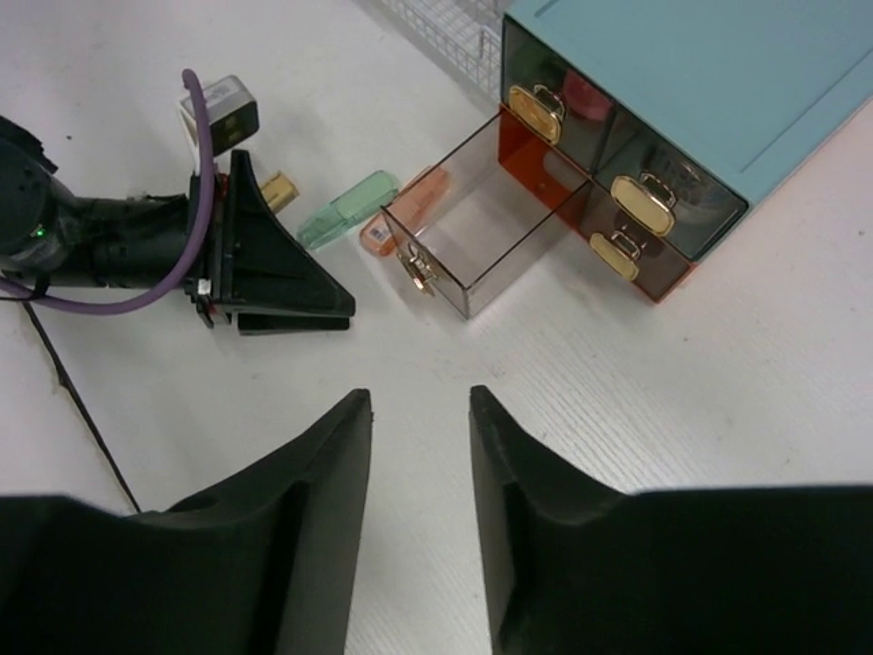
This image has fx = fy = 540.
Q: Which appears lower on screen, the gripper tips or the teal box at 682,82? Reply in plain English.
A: The gripper tips are lower in the image.
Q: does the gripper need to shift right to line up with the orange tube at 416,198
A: No.
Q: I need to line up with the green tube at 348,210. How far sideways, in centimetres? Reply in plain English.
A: The off-center distance of the green tube at 348,210 from the gripper centerline is 6.3 cm to the left.
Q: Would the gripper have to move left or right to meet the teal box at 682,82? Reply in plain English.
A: Compared with the jaws, the teal box at 682,82 is off to the right.
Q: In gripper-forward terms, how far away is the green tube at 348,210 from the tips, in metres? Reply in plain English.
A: Along the gripper's pointing direction, the green tube at 348,210 lies ahead of the fingertips by 0.254 m.
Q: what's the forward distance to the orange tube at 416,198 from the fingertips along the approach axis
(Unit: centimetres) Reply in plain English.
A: Counting only the direction the gripper points, the orange tube at 416,198 is ahead of the jaw tips by 25.8 cm.
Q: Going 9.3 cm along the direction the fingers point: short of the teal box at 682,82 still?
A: Yes.
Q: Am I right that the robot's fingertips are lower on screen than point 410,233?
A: Yes.
